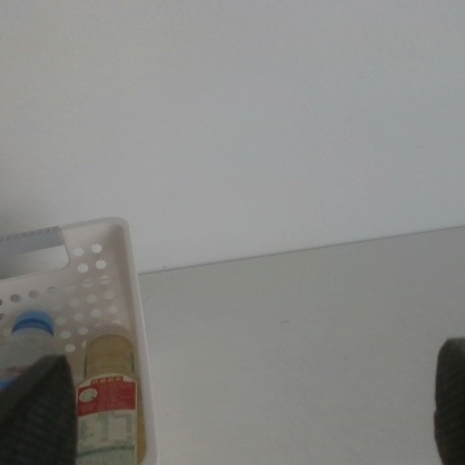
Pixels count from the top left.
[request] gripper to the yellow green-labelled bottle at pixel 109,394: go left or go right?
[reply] Left
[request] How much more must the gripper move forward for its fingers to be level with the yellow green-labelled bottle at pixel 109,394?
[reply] 26 centimeters
